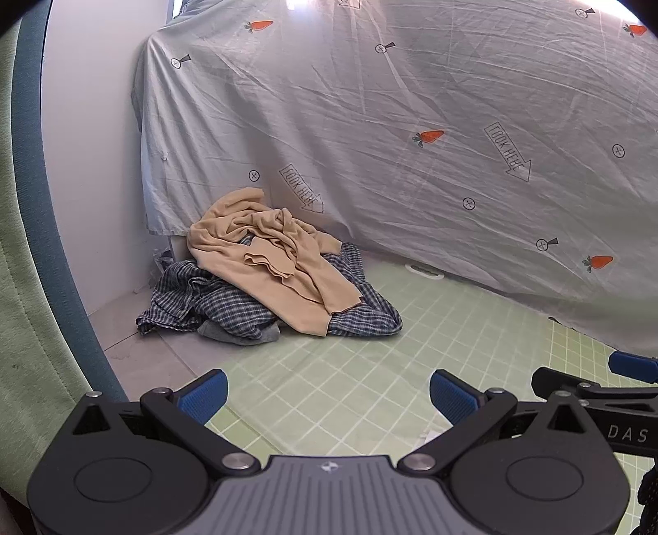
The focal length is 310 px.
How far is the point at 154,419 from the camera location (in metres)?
0.074

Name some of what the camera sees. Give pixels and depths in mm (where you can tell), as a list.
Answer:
- green grid mat (370, 370): 444 mm
- crumpled tan garment (271, 255): 529 mm
- dark plaid shirt (230, 304): 465 mm
- curtain (32, 246)

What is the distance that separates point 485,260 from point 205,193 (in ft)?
2.036

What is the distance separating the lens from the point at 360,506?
47mm

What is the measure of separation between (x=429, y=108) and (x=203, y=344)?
660 mm

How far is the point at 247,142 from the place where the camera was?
1.963 feet

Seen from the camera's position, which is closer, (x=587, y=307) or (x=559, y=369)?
(x=559, y=369)

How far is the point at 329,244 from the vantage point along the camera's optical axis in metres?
0.658

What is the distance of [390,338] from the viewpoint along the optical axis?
1.655 feet

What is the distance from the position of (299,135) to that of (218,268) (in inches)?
14.70

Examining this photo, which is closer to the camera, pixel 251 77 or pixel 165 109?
pixel 165 109

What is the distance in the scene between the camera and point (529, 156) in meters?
0.479

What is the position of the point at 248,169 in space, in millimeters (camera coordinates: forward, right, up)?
(630, -181, 292)

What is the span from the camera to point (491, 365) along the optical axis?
45.3 centimetres

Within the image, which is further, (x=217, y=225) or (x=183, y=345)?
(x=217, y=225)

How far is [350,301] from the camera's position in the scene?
549 mm

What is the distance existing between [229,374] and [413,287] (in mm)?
418

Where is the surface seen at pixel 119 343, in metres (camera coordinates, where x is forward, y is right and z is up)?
(0.453, -0.375, -0.078)
